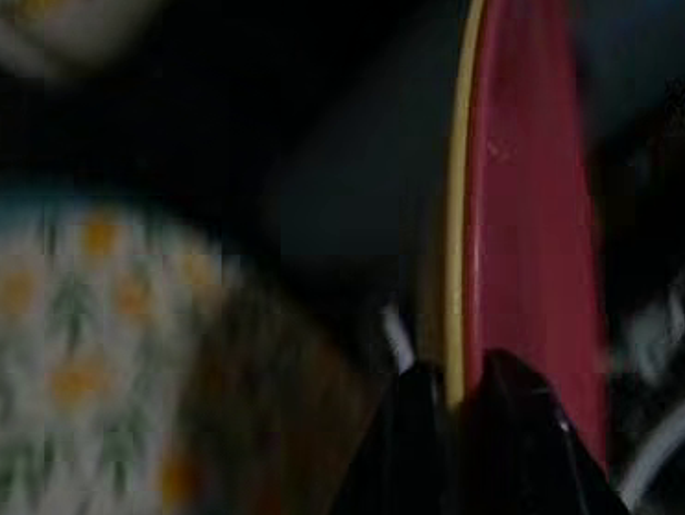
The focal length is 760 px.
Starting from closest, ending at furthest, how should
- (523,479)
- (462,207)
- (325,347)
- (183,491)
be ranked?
1. (523,479)
2. (462,207)
3. (183,491)
4. (325,347)

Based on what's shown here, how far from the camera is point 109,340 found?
9.93 inches

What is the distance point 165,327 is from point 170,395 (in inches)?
1.14

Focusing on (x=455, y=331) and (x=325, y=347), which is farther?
(x=325, y=347)

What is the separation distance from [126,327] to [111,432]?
0.144 feet

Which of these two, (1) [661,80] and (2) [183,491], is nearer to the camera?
(2) [183,491]

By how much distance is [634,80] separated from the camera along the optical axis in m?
0.373

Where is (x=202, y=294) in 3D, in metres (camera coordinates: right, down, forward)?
(-0.054, 0.015, 0.300)

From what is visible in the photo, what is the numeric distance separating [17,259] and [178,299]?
2.47 inches

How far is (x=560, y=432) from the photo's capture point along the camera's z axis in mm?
87

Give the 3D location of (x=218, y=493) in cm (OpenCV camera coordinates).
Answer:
(-3.9, 7.5, 24.1)

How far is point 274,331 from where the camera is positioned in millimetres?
318

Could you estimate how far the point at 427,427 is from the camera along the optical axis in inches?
3.49

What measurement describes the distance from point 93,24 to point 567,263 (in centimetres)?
23.7

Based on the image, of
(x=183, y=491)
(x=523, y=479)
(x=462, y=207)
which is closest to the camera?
(x=523, y=479)

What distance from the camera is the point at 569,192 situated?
0.275m

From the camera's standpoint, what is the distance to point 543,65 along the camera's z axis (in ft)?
0.784

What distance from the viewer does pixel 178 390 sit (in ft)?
0.851

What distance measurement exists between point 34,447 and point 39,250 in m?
0.072

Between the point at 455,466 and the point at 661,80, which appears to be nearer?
the point at 455,466

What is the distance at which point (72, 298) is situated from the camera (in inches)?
9.92

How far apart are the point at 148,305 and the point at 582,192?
17.2 centimetres

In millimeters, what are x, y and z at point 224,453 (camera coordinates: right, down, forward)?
(-39, 65, 254)
